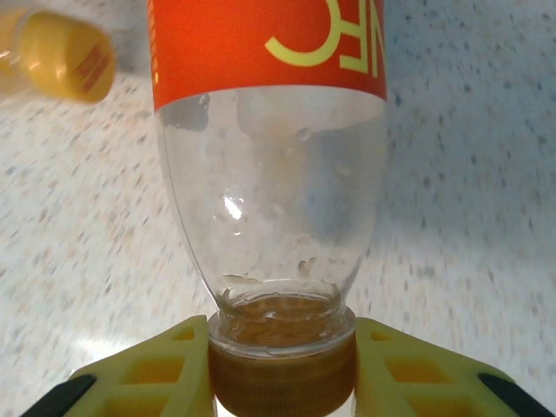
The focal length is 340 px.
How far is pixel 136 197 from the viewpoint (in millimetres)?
159

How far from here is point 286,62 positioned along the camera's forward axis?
6.1 cm

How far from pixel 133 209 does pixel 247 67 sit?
11.9cm

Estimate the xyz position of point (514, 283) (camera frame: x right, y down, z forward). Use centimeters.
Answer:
(9.8, 3.0, 14.0)

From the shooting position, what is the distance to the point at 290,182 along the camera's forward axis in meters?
0.064

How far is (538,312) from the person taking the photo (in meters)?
0.140

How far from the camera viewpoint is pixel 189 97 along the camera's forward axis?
2.68 inches

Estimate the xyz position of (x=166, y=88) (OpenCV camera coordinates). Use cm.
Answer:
(-2.4, -2.7, 7.2)

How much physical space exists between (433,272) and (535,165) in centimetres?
6.0

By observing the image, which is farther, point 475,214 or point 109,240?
point 109,240

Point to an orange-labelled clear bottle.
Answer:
[269, 156]

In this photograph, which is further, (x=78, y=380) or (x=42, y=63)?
(x=42, y=63)

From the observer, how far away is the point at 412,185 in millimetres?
144

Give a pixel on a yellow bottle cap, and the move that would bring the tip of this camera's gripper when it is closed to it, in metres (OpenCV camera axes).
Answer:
(65, 54), offset (-0.074, -0.089, 0.022)

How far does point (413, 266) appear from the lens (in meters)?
0.145

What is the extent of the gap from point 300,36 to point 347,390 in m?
0.075

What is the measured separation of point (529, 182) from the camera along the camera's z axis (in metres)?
0.138

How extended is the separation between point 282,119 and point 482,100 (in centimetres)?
11.7
